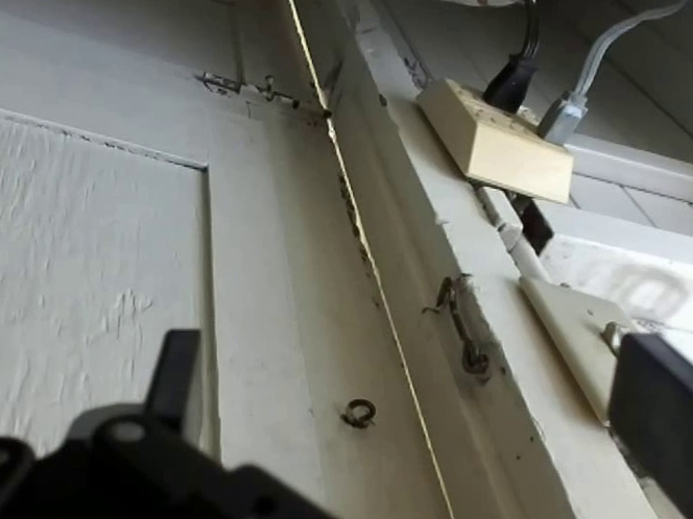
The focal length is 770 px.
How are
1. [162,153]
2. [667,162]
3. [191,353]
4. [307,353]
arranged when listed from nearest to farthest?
[191,353] < [307,353] < [162,153] < [667,162]

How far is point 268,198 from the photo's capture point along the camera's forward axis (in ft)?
1.848

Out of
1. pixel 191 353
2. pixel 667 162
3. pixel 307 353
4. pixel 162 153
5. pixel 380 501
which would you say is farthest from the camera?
pixel 667 162

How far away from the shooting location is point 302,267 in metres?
0.504

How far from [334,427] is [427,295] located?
98 millimetres

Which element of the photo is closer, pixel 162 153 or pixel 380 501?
pixel 380 501

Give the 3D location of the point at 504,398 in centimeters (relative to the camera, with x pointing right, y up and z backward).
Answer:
(7.2, -6.5, -36.4)

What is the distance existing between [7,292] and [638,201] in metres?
0.564

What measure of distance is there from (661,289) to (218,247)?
29.2cm

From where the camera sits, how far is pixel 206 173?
56.3 centimetres

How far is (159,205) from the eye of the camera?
1.665 feet

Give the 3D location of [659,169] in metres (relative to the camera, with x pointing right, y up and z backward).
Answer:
(0.288, 0.084, -0.755)

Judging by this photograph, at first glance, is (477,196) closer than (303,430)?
No

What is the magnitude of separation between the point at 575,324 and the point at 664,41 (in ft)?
2.648

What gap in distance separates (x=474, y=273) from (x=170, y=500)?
34.6cm

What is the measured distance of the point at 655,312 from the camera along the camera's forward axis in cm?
54.1

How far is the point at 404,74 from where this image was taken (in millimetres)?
632

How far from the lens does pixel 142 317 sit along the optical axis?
1.364 ft

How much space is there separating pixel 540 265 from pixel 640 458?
0.324 metres

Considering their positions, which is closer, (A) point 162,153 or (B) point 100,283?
(B) point 100,283

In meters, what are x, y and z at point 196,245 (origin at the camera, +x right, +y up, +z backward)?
(-0.097, 0.009, -0.488)

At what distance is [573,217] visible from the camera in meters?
0.517

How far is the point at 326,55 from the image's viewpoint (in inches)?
28.48
